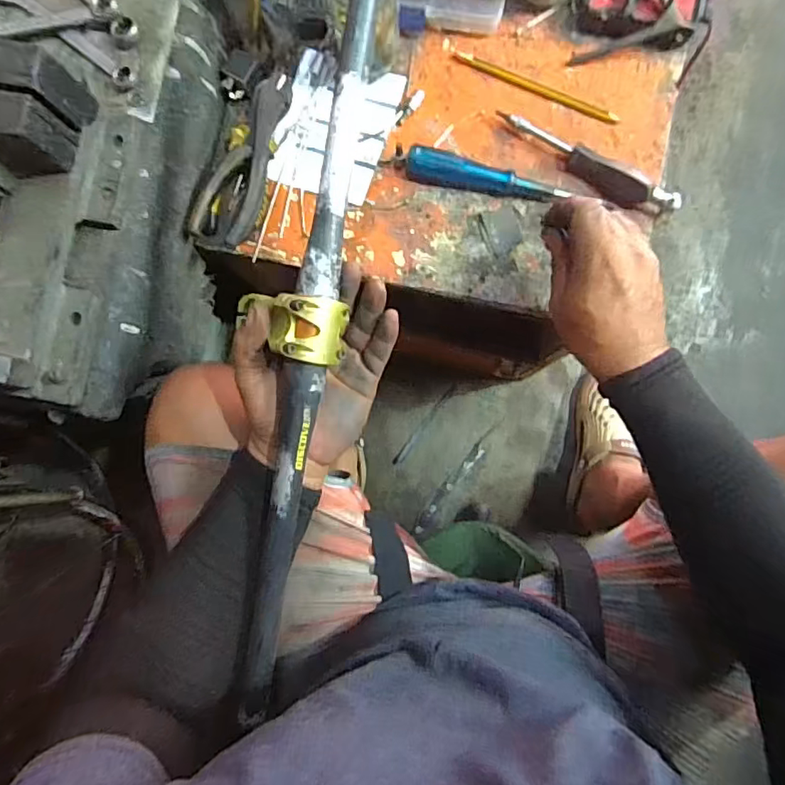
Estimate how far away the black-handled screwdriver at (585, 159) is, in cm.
51.3
